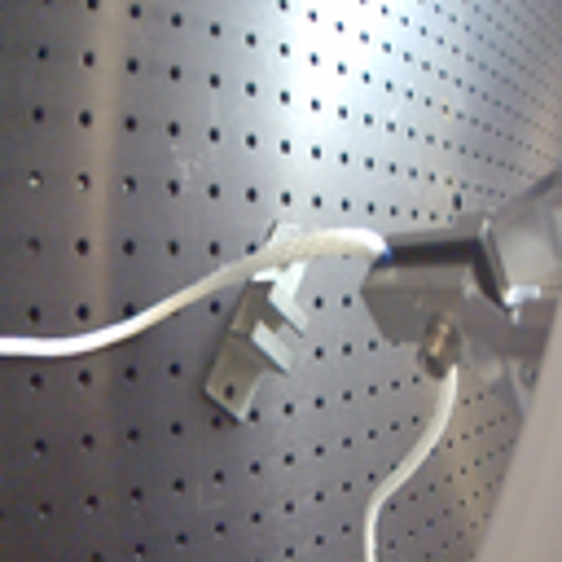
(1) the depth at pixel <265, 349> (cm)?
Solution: 24.0 cm
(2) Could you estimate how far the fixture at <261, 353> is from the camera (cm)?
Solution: 24.5 cm
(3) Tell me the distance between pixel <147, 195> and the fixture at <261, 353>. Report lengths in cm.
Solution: 8.7 cm
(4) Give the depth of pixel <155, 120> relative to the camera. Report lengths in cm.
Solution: 23.5 cm
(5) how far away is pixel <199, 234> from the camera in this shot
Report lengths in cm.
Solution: 25.0 cm
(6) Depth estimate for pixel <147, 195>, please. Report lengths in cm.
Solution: 23.2 cm
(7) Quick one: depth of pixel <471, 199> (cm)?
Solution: 40.4 cm
